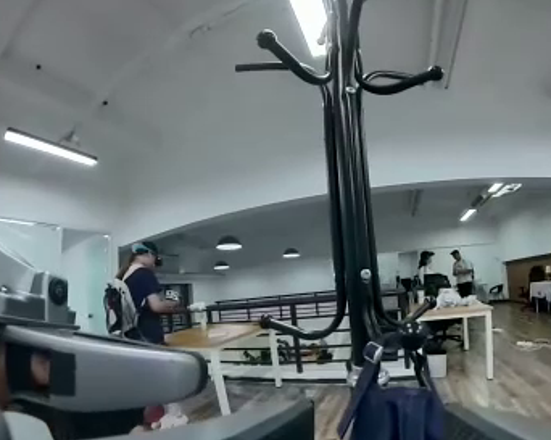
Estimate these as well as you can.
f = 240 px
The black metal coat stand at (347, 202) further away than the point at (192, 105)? nope
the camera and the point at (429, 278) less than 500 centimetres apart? yep
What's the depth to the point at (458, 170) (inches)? 86 inches
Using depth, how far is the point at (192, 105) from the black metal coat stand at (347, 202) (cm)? 379 centimetres
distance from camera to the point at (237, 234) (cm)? 517 centimetres
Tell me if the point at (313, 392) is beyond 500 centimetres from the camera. nope
